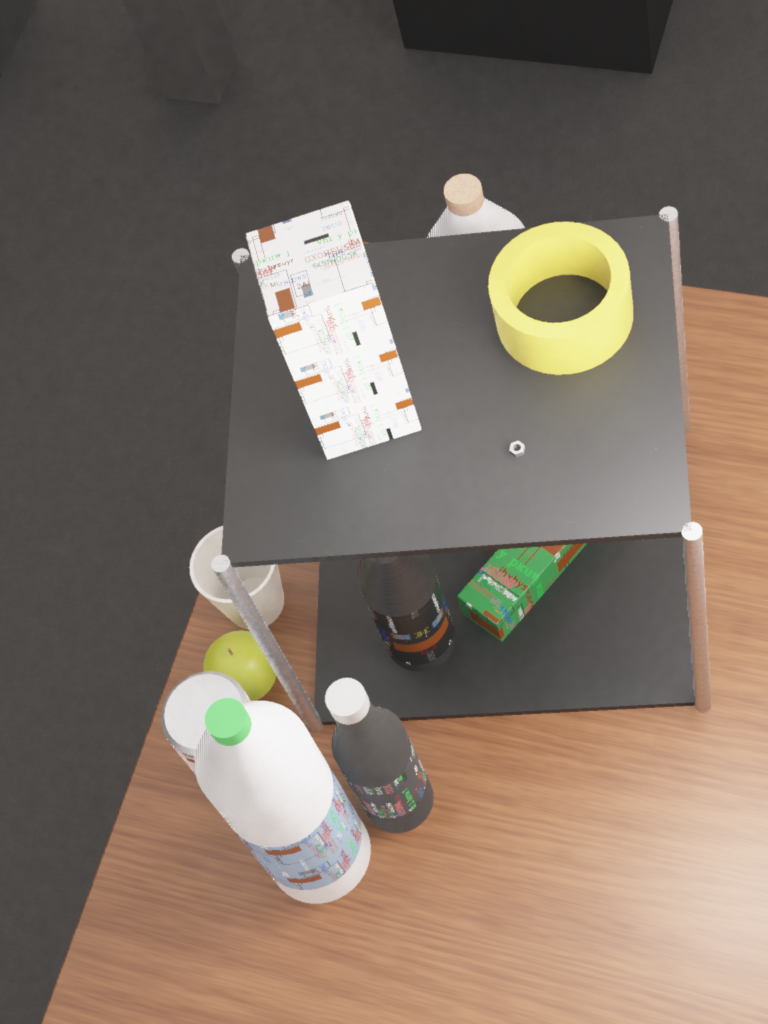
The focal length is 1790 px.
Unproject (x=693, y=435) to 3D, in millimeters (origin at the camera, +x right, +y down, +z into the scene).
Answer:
(282, -70, 1635)

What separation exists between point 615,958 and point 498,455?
432mm

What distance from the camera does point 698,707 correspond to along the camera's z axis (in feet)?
4.93

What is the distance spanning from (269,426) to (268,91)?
64.10 inches

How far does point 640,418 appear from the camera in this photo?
1.28 m

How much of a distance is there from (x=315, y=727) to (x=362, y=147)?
4.645ft

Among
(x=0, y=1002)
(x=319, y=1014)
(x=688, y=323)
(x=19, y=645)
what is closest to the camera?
(x=319, y=1014)

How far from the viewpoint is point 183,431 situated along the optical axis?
101.19 inches

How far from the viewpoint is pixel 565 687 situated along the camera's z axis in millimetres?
1534

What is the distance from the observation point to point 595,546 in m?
1.59

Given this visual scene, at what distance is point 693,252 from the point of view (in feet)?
8.39

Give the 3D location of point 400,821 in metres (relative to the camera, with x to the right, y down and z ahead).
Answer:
(0.014, 0.256, 1.483)

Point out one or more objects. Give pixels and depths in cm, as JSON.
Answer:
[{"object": "bottle", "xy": [378, 759], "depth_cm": 137.6}, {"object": "box", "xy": [333, 329], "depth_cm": 117.9}]

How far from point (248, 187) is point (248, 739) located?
1648 mm

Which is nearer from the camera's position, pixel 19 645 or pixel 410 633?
pixel 410 633

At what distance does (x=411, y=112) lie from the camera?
9.093 feet

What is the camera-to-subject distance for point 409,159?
272.9 centimetres

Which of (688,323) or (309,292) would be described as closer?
(309,292)
